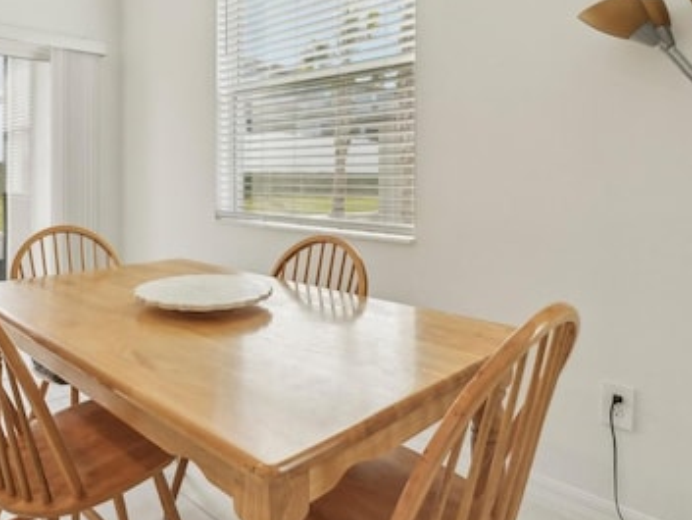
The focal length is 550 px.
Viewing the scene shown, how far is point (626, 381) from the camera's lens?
1.96 meters

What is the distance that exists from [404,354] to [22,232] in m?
3.15

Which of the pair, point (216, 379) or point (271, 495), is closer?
point (271, 495)

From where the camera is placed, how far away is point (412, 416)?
3.51 feet

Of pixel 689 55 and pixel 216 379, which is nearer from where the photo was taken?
pixel 216 379

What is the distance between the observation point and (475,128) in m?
2.13

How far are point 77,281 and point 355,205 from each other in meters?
1.23

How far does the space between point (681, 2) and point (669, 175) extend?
50cm

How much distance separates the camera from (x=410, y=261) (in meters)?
2.34

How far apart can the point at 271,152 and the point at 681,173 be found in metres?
1.76

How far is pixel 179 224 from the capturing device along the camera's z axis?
3.31 m

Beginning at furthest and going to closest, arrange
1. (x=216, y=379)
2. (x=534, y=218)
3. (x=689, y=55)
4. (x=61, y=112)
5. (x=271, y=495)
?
(x=61, y=112)
(x=534, y=218)
(x=689, y=55)
(x=216, y=379)
(x=271, y=495)

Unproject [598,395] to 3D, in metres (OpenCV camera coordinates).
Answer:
(0.79, 0.42, 2.02)

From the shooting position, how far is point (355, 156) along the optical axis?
250cm

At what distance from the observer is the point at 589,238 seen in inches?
77.1

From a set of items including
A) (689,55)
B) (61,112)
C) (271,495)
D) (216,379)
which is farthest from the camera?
(61,112)

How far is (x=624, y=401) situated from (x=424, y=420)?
112 cm

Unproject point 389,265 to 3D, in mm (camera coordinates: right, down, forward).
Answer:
(161, 16, 2409)

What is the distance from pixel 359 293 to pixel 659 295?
35.0 inches

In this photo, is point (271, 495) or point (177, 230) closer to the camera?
point (271, 495)

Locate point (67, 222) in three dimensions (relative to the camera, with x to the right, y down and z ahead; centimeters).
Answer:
(-183, -24, 337)

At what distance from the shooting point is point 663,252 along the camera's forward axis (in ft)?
6.07

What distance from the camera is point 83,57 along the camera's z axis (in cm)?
333
